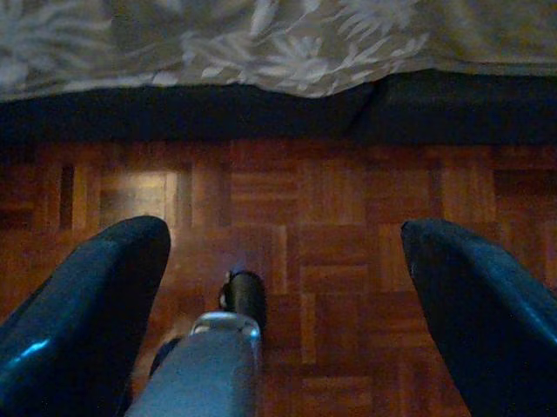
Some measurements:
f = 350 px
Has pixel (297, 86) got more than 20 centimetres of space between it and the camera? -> yes
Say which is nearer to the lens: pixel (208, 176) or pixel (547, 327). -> pixel (547, 327)
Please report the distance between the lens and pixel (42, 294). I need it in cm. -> approximately 6.1 centimetres
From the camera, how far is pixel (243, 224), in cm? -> approximately 67.3 centimetres
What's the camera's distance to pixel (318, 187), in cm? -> approximately 68.6 centimetres
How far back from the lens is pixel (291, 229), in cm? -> approximately 67.7 centimetres
